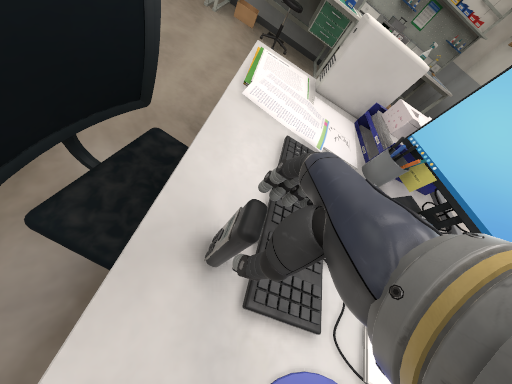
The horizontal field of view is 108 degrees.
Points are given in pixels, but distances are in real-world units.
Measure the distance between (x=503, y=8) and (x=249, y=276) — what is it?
4.905m

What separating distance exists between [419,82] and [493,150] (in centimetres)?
422.3

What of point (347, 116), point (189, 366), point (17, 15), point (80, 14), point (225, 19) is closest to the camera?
point (189, 366)

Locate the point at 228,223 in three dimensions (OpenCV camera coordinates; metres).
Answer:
(-0.034, 0.039, 0.236)

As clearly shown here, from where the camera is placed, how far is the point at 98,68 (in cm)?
42.6

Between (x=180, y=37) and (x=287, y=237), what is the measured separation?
2.558 metres

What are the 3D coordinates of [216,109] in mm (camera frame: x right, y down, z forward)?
(-99, -207, 472)

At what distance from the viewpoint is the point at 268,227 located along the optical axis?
34.8 cm

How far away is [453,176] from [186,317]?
72.7 centimetres

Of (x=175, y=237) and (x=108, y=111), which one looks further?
(x=108, y=111)

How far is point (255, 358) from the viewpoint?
255 millimetres

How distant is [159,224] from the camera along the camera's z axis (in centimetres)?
28.4

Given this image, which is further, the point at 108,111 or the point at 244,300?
the point at 108,111

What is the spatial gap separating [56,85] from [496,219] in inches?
40.64

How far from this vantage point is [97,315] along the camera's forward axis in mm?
210

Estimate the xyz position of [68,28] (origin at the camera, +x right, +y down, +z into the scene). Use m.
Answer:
(-0.334, -0.291, 0.335)

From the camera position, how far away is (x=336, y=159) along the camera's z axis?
0.392 feet

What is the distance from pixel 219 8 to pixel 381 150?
339.0cm

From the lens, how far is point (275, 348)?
0.271 metres

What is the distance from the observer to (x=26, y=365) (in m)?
0.603

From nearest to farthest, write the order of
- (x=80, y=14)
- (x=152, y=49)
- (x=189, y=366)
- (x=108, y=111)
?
(x=189, y=366) < (x=80, y=14) < (x=152, y=49) < (x=108, y=111)

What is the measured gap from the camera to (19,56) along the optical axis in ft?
0.983

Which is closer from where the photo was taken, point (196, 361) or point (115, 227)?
point (196, 361)
